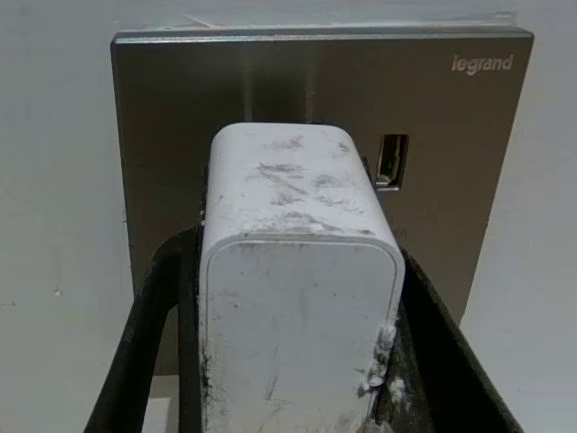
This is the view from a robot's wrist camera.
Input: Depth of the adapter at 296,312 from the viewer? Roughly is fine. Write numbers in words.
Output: Ten centimetres
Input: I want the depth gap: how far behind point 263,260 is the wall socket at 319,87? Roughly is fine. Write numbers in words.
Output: Five centimetres
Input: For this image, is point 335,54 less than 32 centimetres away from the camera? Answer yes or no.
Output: Yes
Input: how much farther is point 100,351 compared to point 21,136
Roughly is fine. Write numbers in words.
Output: Three centimetres
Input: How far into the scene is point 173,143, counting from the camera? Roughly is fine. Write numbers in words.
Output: Fifteen centimetres
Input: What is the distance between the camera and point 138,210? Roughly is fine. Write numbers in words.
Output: Fifteen centimetres
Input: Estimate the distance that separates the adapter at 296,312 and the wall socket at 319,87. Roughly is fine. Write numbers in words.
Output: Six centimetres
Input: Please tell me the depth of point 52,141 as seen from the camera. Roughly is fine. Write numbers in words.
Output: Fifteen centimetres
